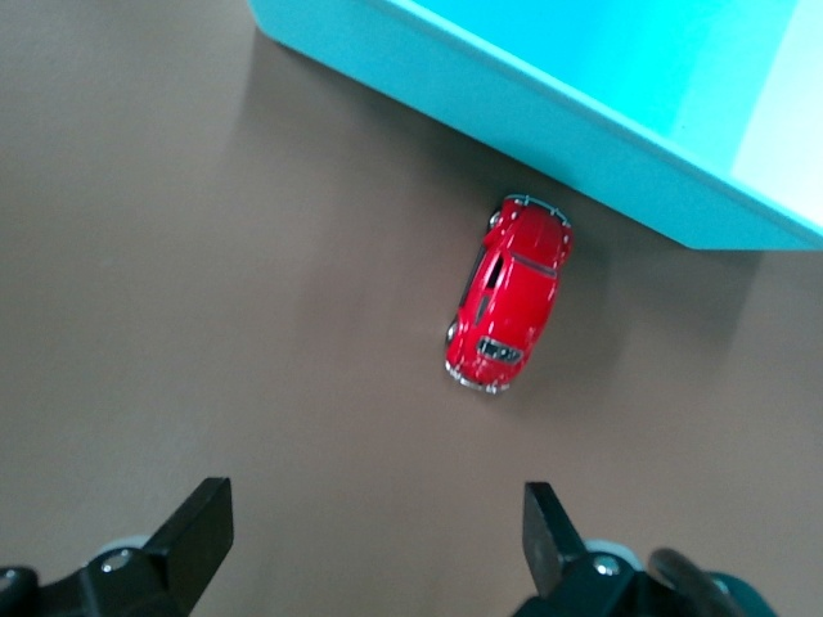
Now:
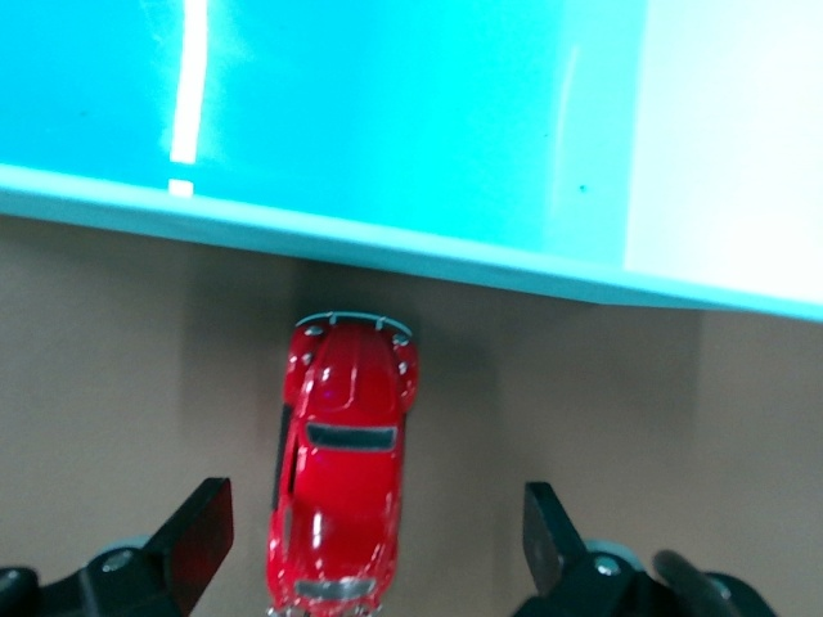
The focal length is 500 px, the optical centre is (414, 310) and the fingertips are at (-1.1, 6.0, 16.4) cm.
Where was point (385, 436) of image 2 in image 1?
[550, 272]
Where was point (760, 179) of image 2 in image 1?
out of view
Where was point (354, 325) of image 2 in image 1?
[541, 208]
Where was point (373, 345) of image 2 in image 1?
[552, 221]
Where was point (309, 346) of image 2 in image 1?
[516, 209]
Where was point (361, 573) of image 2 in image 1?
[520, 346]
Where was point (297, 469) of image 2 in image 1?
[495, 272]
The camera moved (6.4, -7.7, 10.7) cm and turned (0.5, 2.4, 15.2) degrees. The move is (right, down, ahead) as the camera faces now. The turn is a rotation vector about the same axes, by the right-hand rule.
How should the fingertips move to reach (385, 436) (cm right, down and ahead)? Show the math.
In image 1: (550, 272)
Lens distortion: small
With the camera's turn undone = (550, 272) rotated by (-0.5, -2.4, -15.2) degrees = (514, 245)
Shift in y = 245 - 436 = -191 px
Pixels from centre = 245 - 310 = -65 px
Depth = (focal length · move down - pixels from centre · move ahead) / shift = (500 · (-7.7) - (-65) · 10.7) / (-191) = (-3850 - (-695.5)) / (-191) = -3154.5 / (-191) = 16.5 cm
Right of the camera = (x - centre x) · depth / focal length = (385 - 414) · 16.5 / 500 = -1.0 cm
Down from the camera = (y - centre y) · depth / focal length = (436 - 310) · 16.5 / 500 = 4.2 cm
Offset = (right, down, depth) - fingertips = (-1.0, 4.2, 16.5) - (-1.1, 6.0, 16.4) = (0.1, -1.8, 0.1) cm
Between the fingers? maybe
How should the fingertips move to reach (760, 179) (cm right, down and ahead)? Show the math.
In image 1: out of view, so can't triangulate
Estimated depth ≈ 16.8 cm
Right of the camera ≈ 11.8 cm
Down from the camera ≈ -4.5 cm
Offset = (right, down, depth) - fingertips = (11.8, -4.5, 16.8) - (-1.1, 6.0, 16.4) = (12.9, -10.5, 0.4) cm
Between the fingers? no
